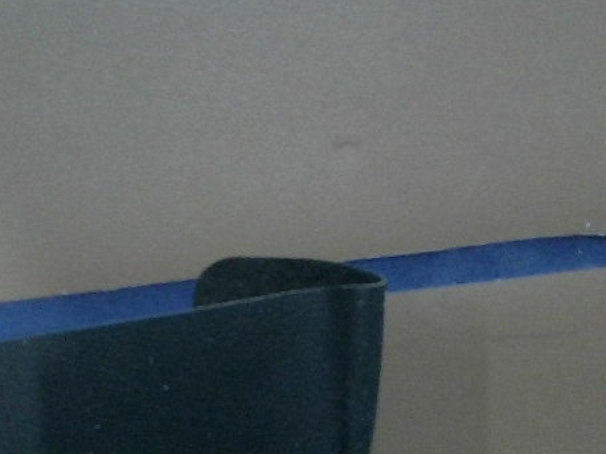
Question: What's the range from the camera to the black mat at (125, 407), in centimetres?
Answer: It's roughly 15.1 cm from the lens.

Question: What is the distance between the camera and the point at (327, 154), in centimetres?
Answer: 16.3 cm, roughly.

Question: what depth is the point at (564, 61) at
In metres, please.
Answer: About 0.161 m from the camera.

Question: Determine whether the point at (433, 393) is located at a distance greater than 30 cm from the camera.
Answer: no

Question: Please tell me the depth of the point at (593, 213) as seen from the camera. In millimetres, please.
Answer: Its depth is about 166 mm.

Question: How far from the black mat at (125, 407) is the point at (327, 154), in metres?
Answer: approx 0.081 m

